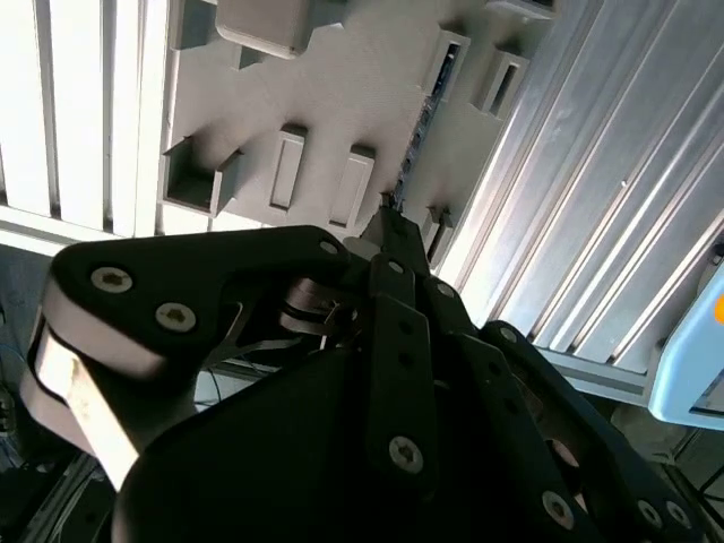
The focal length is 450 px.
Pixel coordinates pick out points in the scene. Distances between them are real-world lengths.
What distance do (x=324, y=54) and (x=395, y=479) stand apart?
0.868ft

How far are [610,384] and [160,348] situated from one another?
1.435ft

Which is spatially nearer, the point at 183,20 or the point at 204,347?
the point at 204,347

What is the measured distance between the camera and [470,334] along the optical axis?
0.12 meters

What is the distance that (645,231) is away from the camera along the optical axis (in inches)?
13.04

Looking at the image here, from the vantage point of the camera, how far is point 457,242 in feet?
1.12

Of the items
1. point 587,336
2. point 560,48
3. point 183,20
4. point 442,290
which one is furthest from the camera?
point 587,336

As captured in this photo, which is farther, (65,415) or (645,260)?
(645,260)

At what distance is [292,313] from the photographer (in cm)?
11.2

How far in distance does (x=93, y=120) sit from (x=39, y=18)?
63mm

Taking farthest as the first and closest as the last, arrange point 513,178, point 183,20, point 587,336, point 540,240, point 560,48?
1. point 587,336
2. point 540,240
3. point 513,178
4. point 560,48
5. point 183,20

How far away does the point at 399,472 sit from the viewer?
64 mm

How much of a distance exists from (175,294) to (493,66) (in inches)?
9.71

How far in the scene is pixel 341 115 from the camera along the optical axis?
0.29 meters

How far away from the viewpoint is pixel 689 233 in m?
0.33

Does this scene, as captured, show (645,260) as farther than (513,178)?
Yes

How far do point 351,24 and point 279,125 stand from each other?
2.99 inches

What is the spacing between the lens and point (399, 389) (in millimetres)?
79

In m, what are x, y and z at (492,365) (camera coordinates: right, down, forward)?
(0.029, 0.022, 0.099)

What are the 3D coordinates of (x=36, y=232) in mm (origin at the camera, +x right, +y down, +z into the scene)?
(-259, -28, 354)

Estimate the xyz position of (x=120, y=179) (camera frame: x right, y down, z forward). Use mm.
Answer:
(-177, -65, 327)

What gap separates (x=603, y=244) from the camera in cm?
33.9

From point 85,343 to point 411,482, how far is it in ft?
0.18
